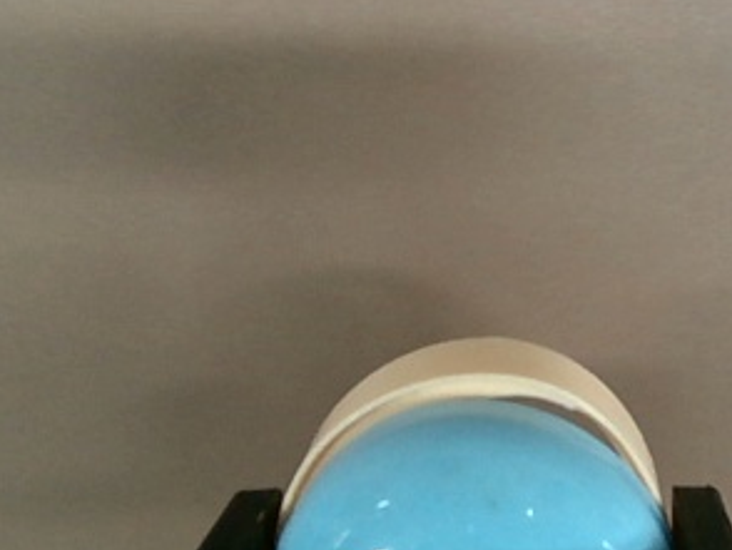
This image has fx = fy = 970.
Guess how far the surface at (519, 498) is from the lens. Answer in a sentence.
The estimated depth of the surface at (519, 498) from the camera is 12.3 centimeters.
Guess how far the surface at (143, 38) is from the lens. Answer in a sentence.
The estimated depth of the surface at (143, 38) from the camera is 22.0 centimeters.
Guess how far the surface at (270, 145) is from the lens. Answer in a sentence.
The estimated depth of the surface at (270, 145) from the camera is 22.1 centimeters.
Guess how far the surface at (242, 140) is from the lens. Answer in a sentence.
The estimated depth of the surface at (242, 140) from the camera is 22.2 centimeters.
